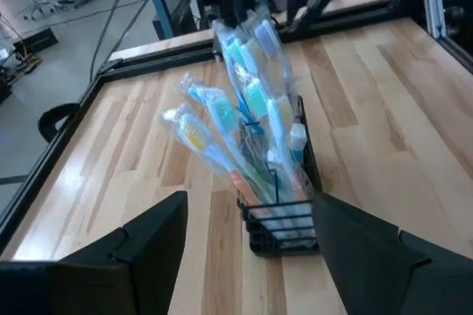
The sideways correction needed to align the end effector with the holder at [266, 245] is 35 mm right.
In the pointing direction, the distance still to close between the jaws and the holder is 161 mm.
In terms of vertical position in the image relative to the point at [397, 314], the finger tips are further up.
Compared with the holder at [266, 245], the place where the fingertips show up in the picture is higher.
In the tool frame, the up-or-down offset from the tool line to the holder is 137 mm down.
